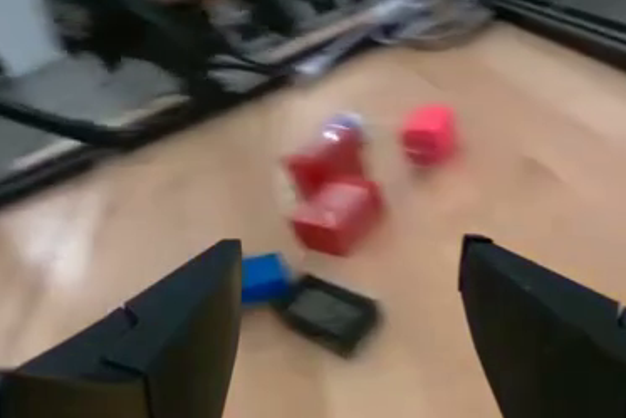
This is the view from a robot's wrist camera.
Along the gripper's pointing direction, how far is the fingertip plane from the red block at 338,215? 24.2 cm.
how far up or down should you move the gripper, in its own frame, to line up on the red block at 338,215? Down 10.5 cm.
